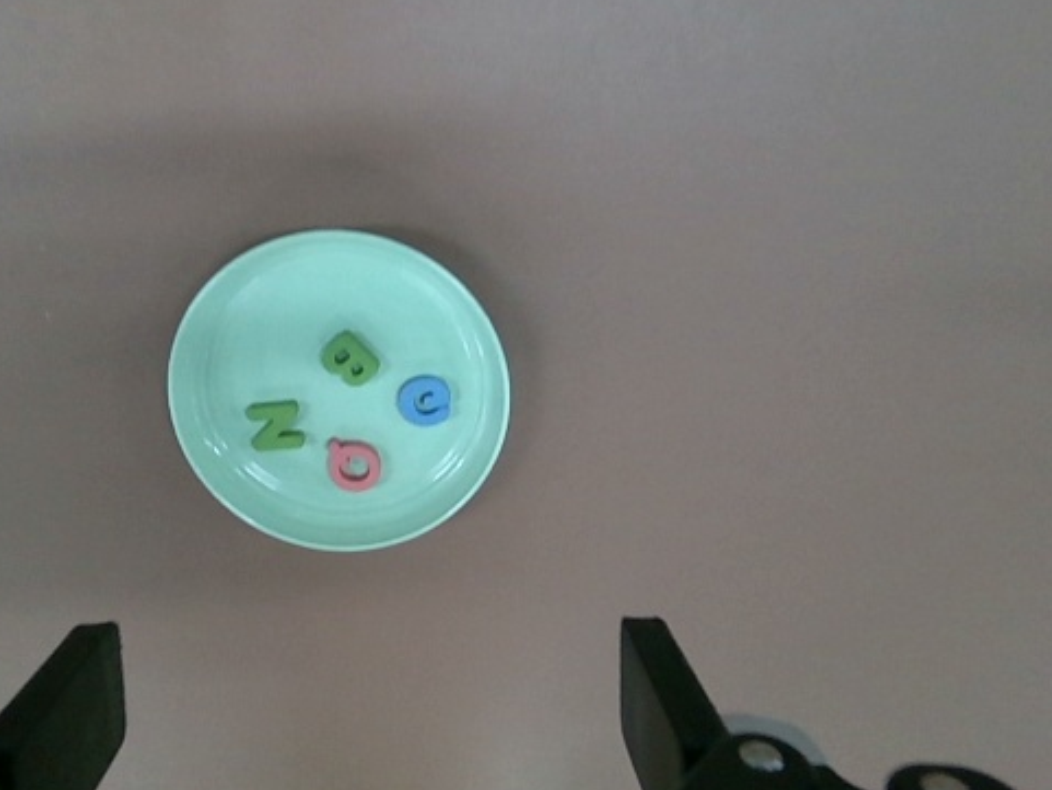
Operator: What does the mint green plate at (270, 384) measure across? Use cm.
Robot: Maybe 19.7 cm.
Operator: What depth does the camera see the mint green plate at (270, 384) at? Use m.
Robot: Looks like 0.513 m.
